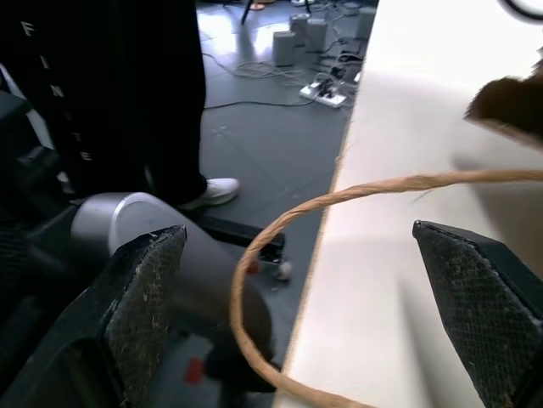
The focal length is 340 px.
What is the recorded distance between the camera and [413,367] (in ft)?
0.380

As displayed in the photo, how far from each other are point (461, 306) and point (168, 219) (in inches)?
11.41

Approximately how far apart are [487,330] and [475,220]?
110mm

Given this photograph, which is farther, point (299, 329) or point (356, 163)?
point (356, 163)

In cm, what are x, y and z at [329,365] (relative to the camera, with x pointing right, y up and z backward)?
(2.2, -5.7, -11.7)

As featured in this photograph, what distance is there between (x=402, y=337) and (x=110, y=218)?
25.2cm

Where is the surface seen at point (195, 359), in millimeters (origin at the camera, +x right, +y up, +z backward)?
(-174, -382, -815)

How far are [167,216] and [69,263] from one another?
3.68 inches

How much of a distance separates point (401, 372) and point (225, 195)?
1131 mm

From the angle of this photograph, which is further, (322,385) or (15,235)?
(15,235)

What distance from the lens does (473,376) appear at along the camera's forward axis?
0.072 m

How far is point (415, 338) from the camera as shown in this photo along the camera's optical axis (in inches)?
4.85

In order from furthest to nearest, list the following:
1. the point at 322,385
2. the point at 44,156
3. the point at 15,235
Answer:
1. the point at 44,156
2. the point at 15,235
3. the point at 322,385

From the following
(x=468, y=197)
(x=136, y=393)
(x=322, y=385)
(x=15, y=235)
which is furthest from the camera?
(x=15, y=235)

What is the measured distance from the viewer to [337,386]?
11.2cm

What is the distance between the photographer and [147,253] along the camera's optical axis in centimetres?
7.9

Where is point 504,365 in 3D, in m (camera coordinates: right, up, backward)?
(0.045, -0.031, -0.063)

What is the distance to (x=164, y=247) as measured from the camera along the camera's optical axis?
0.088 meters

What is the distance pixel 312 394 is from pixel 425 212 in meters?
0.103

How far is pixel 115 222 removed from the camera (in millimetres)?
288

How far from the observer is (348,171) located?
0.608 ft

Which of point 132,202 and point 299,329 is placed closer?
point 299,329

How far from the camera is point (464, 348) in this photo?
0.248 ft
